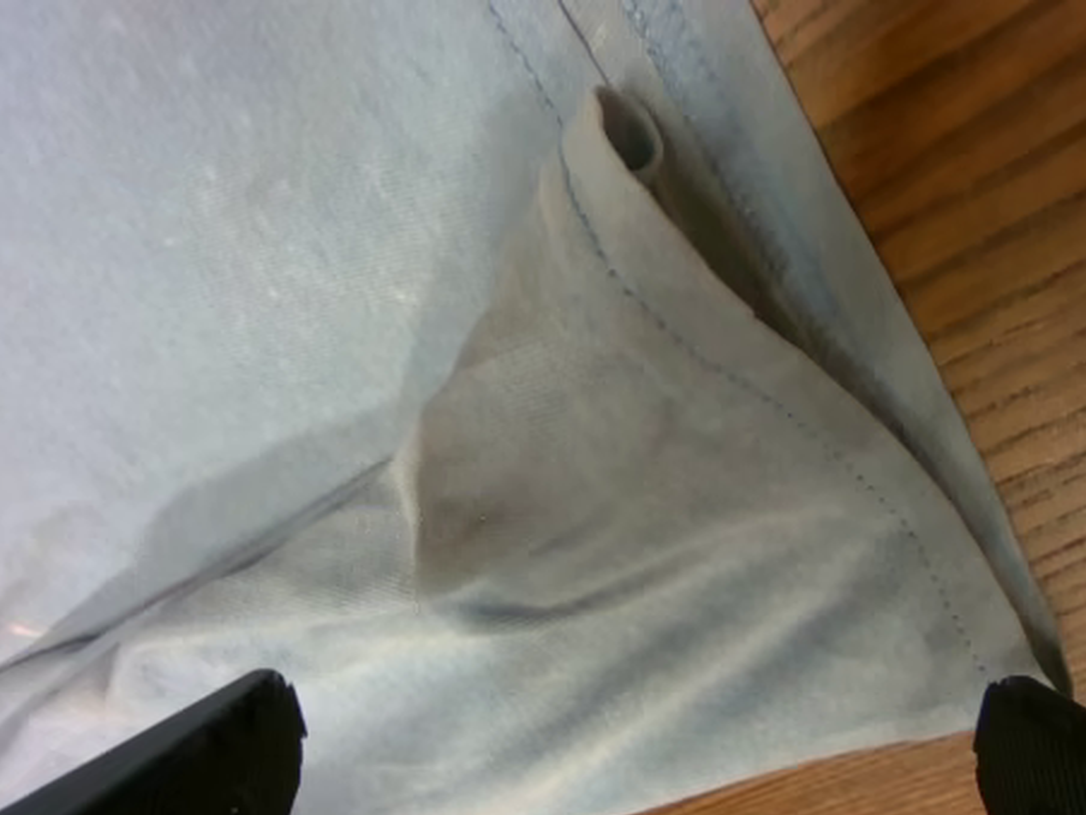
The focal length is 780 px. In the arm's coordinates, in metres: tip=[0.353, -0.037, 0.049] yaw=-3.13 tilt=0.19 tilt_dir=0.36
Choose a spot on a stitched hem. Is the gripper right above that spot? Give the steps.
Stitched hem: at (837, 457)
Where the gripper would land: (687, 501)
Gap right in the picture ~ 0.024 m
Gap up in the picture ~ 0.009 m
Picture right, in the arm's axes = (cos(yaw), sin(yaw)) = (cos(-3.13), sin(-3.13)) = (-1.000, -0.012)
Picture up, in the arm's axes = (-sin(yaw), cos(yaw)) = (0.012, -1.000)
Move = gap right * picture right + gap up * picture up = 0.024 * (-1.000, -0.012) + 0.009 * (0.012, -1.000) = (-0.024, -0.009) m
New position = tip + move = (0.353, -0.037) + (-0.024, -0.009) = (0.329, -0.046) m
Length of the move = sqrt((-0.024)**2 + (-0.009)**2) = 0.026 m
Lined up (within 0.02 m)? 0.026 >= 0.02, so no
